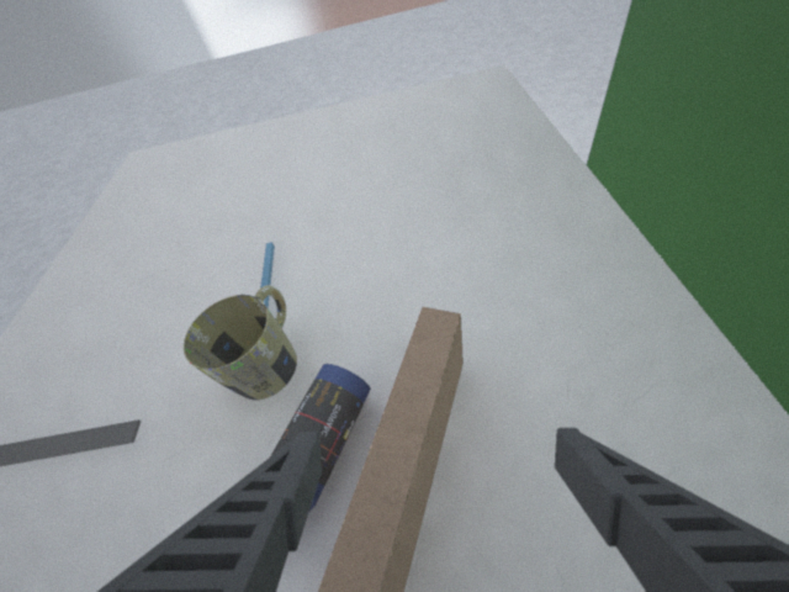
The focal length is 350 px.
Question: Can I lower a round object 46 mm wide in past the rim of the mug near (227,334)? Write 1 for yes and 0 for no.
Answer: 1

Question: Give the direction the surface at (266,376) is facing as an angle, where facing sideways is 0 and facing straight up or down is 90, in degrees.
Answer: 4 deg

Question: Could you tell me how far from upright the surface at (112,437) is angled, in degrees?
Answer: 89 deg

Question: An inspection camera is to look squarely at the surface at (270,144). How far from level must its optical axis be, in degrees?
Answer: 90 deg

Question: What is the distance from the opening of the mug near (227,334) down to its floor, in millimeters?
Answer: 70 mm

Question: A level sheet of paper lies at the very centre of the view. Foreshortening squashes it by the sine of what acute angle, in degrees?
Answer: 51 deg

